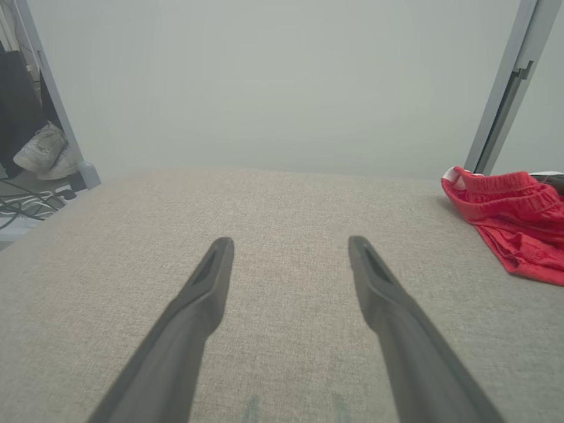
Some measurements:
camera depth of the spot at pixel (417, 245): 10.4 in
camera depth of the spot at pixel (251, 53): 22.9 in
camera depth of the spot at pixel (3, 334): 8.3 in
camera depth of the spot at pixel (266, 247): 10.7 in
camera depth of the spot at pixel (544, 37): 19.7 in
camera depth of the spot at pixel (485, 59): 20.9 in
